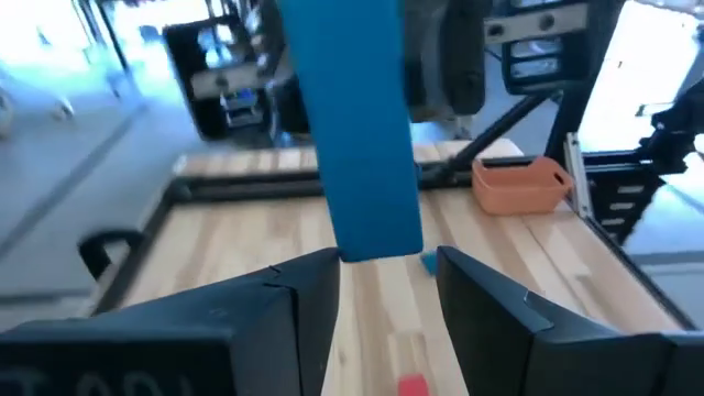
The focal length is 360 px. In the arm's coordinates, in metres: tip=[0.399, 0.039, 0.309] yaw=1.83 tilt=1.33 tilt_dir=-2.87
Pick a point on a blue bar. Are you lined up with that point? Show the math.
Blue bar: at (363, 132)
Spot straight below the gripper: (388, 263)
Error right in the picture ≈ -0.006 m
Error up in the picture ≈ 0.006 m
Picture right, in the arm's axes = (cos(yaw), sin(yaw)) = (cos(1.83), sin(1.83)) = (-0.256, 0.967)
Picture up, in the arm's axes = (-sin(yaw), cos(yaw)) = (-0.967, -0.256)
Move = error right × picture right + error up × picture up = -0.006 × (-0.256, 0.967) + 0.006 × (-0.967, -0.256) = (-0.004, -0.007) m
Target = tip + move = (0.399, 0.039) + (-0.004, -0.007) = (0.395, 0.032) m
Length of the move = √((-0.004)² + (-0.007)²) = 0.008 m
Lined up (within 0.02 m)? 0.008 < 0.02, so yes
